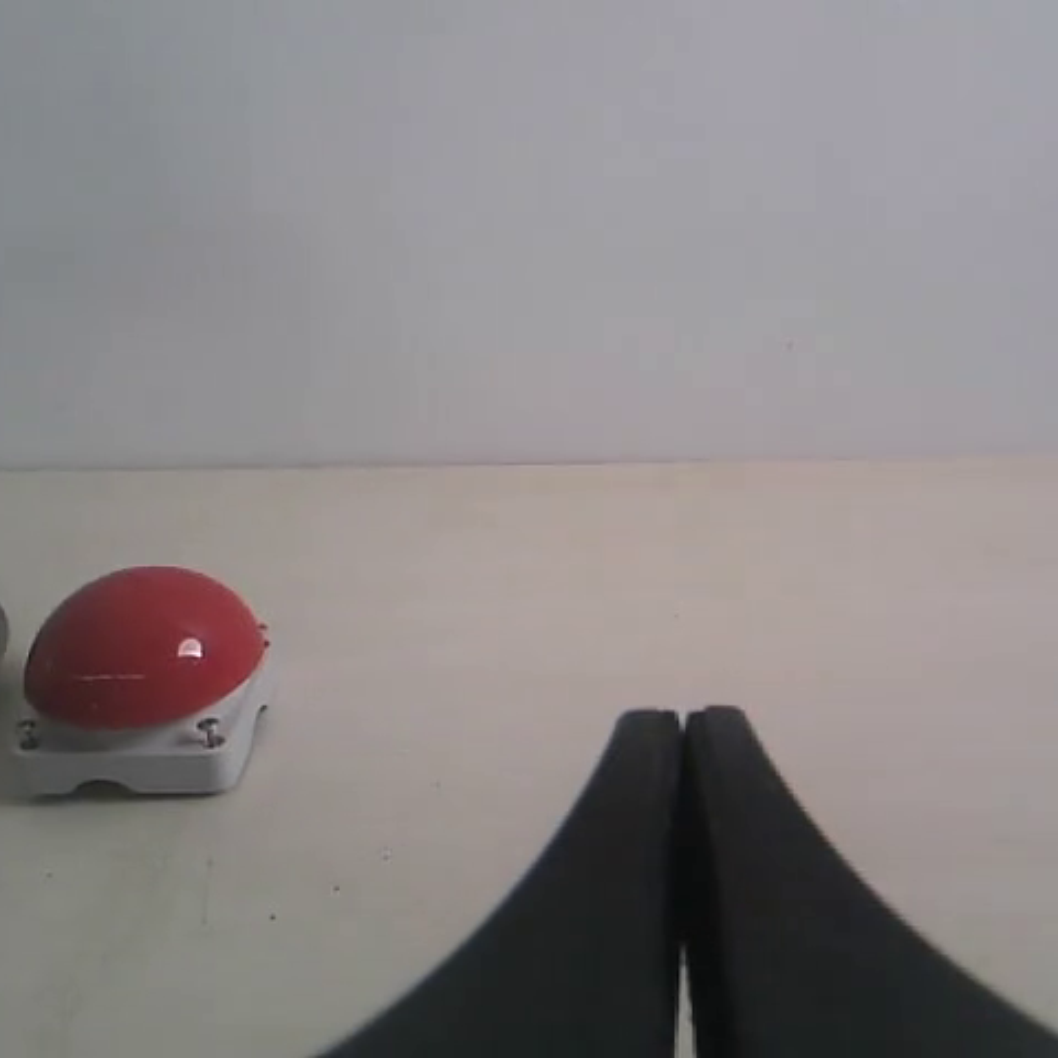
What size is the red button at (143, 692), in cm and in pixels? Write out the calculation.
Physical size: about 9.1 cm
Endpoints: (142, 567), (145, 792)
Size in the image = sqrt((145 - 142)^2 + (792 - 567)^2) = 225 px
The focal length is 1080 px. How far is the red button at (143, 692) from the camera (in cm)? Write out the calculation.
Distance = focal length * physical size / size in the image = 1080 * 9.1 / 225 = 43.7 cm
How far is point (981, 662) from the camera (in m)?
0.526
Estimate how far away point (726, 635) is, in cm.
54.3
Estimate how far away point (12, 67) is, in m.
0.580
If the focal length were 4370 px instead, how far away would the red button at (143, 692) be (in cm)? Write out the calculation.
Distance = focal length * physical size / size in the image = 4370 * 9.1 / 225 = 176.7 cm
